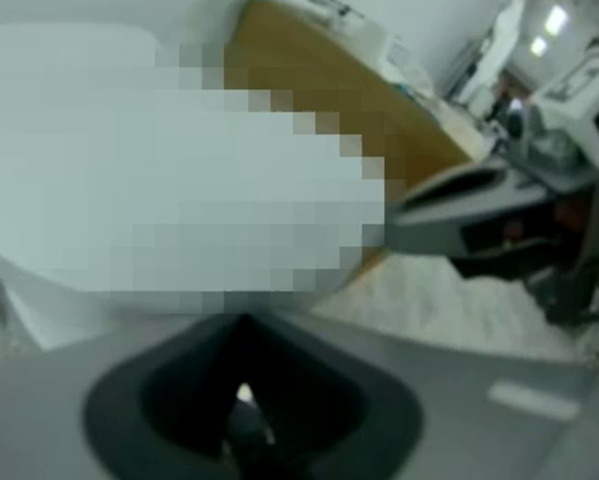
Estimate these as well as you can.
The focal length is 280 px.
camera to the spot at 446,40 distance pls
About 2.088 m.
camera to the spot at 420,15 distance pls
About 1.440 m.
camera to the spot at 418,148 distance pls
About 0.564 m.
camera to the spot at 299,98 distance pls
About 0.673 m.
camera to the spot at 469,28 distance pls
About 2.256 m.
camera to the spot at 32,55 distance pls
About 0.251 m.
